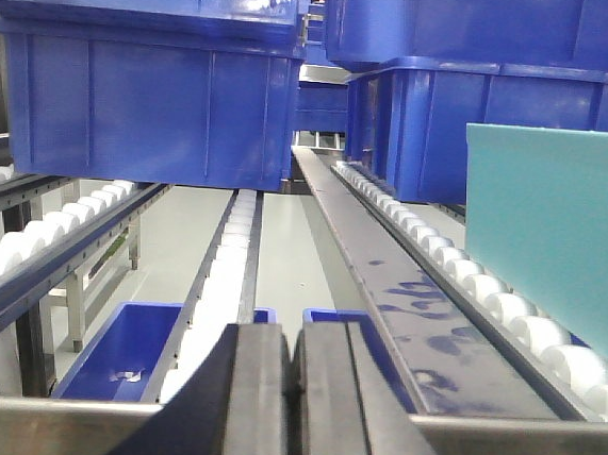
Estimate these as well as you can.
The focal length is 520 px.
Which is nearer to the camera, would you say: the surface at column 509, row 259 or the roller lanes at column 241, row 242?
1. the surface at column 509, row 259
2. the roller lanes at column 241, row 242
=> 1
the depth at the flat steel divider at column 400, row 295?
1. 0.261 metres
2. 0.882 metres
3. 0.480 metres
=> 1
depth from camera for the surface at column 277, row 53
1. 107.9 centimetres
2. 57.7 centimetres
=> 2
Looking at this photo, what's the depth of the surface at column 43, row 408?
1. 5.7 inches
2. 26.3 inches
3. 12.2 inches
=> 1
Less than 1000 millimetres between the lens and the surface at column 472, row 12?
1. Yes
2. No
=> 1
